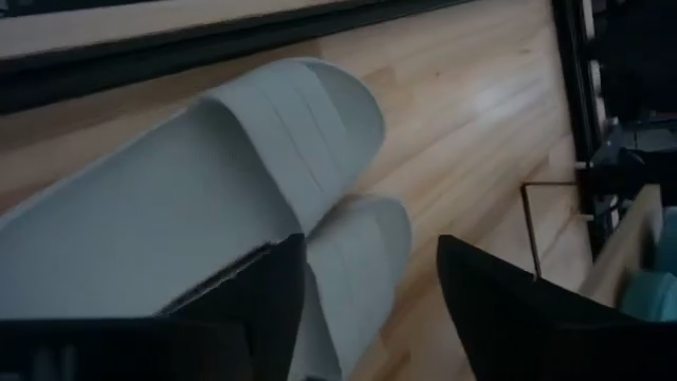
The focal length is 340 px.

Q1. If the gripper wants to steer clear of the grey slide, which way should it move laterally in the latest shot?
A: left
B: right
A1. B: right

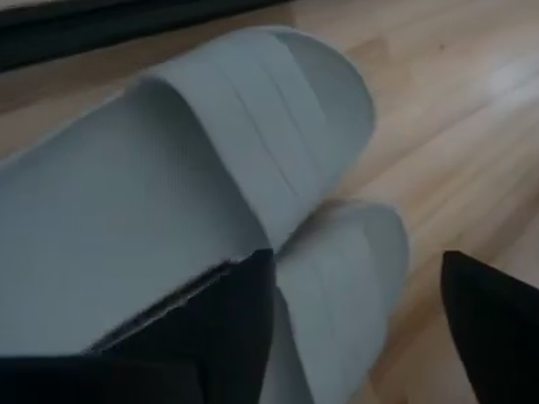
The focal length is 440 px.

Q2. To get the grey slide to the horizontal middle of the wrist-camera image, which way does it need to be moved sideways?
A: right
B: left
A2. A: right

